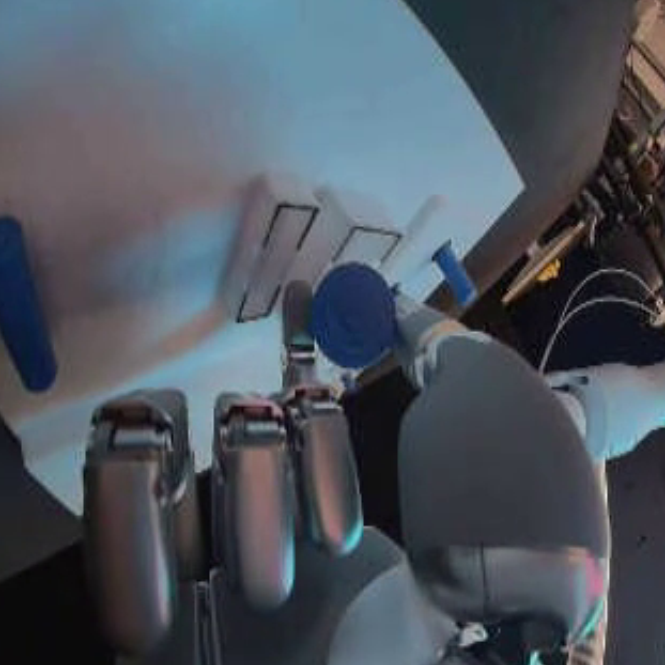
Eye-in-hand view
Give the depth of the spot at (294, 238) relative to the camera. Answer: 112 mm
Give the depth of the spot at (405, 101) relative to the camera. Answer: 106 mm
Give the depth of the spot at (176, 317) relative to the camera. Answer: 121 mm
